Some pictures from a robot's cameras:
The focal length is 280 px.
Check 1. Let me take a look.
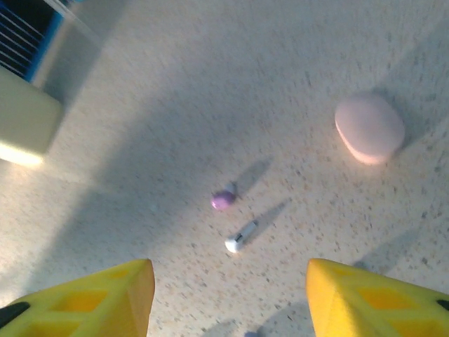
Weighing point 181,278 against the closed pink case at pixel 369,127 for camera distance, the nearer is the closed pink case at pixel 369,127.
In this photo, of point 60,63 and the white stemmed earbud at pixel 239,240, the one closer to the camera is the white stemmed earbud at pixel 239,240.
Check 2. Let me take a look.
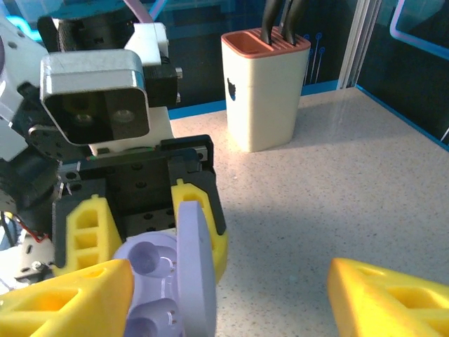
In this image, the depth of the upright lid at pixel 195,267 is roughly 9.2 cm.
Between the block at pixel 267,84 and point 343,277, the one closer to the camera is point 343,277.
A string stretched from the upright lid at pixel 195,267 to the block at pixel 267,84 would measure 43.2 cm.
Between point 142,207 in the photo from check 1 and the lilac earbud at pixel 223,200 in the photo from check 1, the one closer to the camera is the lilac earbud at pixel 223,200 in the photo from check 1.
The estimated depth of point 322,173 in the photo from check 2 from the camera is 52.1 cm.
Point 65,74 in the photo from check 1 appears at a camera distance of 53.2 cm.
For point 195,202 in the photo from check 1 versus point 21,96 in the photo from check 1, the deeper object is point 21,96 in the photo from check 1.
